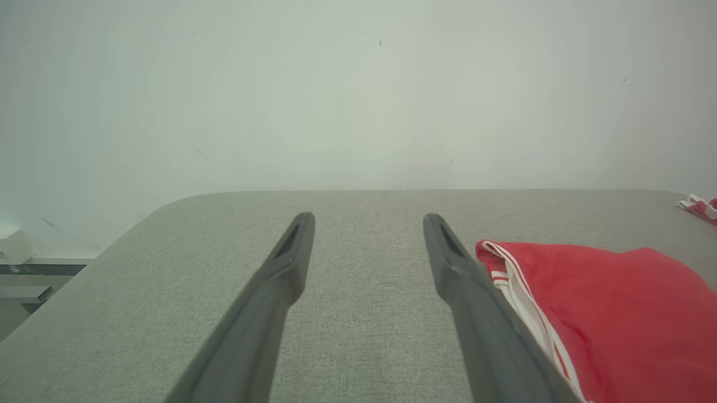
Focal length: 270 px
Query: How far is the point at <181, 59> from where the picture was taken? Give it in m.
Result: 0.537 m.
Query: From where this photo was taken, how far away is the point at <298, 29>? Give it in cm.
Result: About 52.6 cm.
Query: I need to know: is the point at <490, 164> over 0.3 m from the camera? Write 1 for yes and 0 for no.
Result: 1
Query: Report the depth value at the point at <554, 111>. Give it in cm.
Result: The depth is 62.1 cm.
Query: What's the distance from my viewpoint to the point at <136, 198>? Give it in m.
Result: 0.666 m.
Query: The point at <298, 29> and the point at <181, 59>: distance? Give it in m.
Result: I get 0.249 m.
